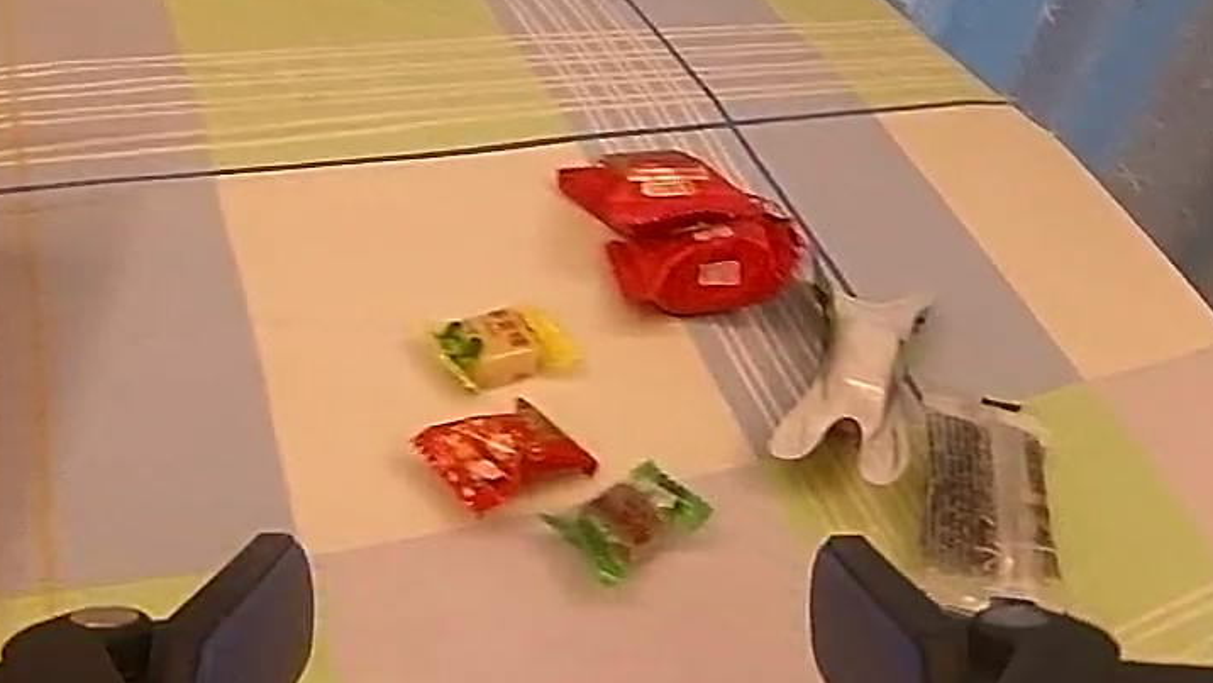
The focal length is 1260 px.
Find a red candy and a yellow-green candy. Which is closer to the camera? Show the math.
Red candy: at (498, 453), depth ≈ 35.9 cm
Yellow-green candy: at (498, 348), depth ≈ 40.1 cm
Compare the depths: 35.9 < 40.1
Closer to the camera: red candy
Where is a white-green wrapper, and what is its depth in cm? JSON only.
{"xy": [856, 375], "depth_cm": 40.4}
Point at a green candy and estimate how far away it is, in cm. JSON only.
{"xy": [631, 517], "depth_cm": 35.4}
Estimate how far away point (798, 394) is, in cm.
42.5
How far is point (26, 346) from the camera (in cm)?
37.6
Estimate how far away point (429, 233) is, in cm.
45.6
